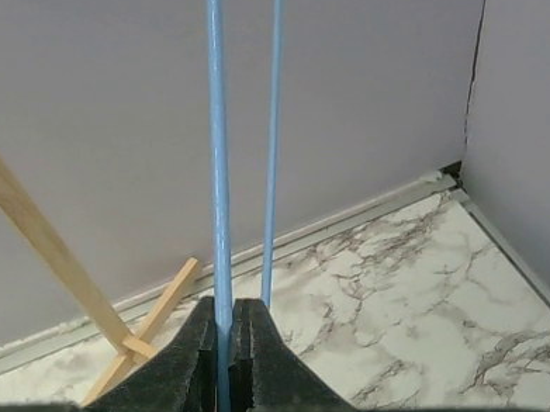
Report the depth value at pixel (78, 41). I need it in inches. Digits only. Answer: 18.3
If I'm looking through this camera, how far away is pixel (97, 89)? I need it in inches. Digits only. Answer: 19.7
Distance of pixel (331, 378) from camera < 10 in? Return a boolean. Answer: false
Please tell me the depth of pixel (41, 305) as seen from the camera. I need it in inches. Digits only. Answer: 25.9
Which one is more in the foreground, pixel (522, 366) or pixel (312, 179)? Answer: pixel (522, 366)
